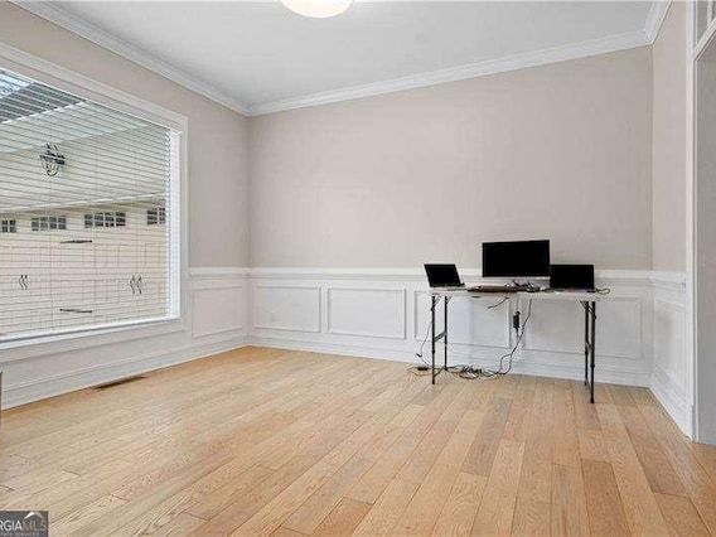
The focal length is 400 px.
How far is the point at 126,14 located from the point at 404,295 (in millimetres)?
3284

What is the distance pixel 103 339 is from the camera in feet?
11.2

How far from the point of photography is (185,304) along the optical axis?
4134mm

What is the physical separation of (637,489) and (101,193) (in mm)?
4157

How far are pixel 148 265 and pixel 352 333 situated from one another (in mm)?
2111

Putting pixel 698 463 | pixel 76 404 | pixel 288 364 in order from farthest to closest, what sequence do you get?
pixel 288 364, pixel 76 404, pixel 698 463

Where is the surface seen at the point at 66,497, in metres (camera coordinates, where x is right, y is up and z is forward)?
(-1.22, -0.96, 1.72)

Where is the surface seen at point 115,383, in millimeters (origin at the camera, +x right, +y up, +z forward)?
(-2014, -960, 3392)

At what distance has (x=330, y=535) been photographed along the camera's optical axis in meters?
1.44

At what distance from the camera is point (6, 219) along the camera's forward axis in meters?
2.91

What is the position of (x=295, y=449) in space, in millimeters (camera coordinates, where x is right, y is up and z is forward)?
(-330, -966, 2140)

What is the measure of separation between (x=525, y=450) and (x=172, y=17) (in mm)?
3858

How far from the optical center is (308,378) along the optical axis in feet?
11.3

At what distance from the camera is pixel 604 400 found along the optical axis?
283 cm

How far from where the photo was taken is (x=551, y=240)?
347cm

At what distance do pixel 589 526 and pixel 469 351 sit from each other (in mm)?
2320

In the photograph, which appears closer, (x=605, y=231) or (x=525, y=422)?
(x=525, y=422)

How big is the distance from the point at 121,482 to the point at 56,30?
3.27 meters

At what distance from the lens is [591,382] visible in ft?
8.96

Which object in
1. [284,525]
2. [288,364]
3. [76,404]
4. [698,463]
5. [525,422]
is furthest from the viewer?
[288,364]

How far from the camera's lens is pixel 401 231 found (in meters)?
4.08

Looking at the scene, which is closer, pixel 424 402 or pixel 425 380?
pixel 424 402

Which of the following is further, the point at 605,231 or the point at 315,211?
the point at 315,211
